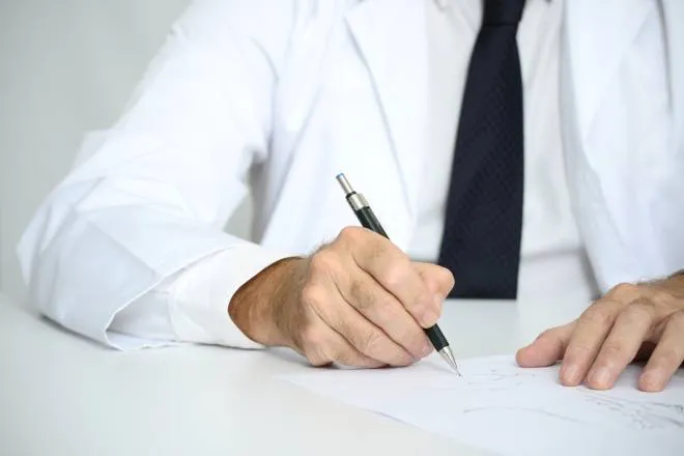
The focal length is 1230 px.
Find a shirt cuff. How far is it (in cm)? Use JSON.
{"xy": [216, 294], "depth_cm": 77.1}
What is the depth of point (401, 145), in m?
1.006
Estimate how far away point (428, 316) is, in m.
0.672
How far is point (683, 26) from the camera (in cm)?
103.8
